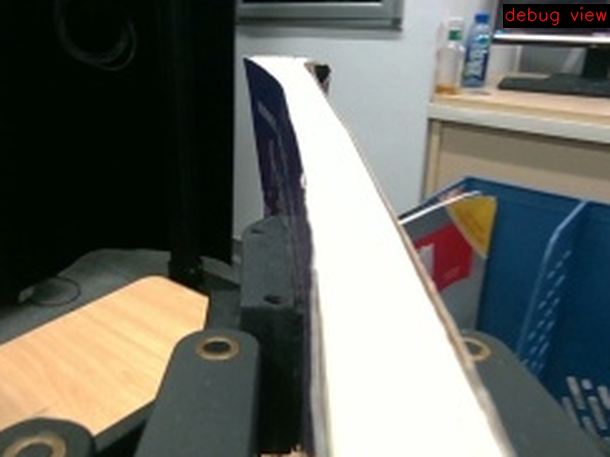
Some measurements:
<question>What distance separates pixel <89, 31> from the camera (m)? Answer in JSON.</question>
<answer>{"estimate_m": 1.57}</answer>
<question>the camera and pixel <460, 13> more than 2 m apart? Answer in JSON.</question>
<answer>{"estimate": false}</answer>
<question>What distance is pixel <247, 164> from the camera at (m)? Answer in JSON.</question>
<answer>{"estimate_m": 2.02}</answer>
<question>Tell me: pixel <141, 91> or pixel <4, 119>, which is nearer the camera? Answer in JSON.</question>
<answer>{"estimate": "pixel <4, 119>"}</answer>
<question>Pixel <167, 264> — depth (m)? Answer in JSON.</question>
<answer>{"estimate_m": 2.09}</answer>
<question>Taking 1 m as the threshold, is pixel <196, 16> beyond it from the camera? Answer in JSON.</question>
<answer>{"estimate": true}</answer>
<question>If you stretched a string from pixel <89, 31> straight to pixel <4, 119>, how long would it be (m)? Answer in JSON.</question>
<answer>{"estimate_m": 0.36}</answer>
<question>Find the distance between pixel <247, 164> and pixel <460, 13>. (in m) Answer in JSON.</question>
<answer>{"estimate_m": 0.88}</answer>
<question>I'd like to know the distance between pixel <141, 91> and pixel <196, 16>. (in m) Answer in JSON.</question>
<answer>{"estimate_m": 0.33}</answer>
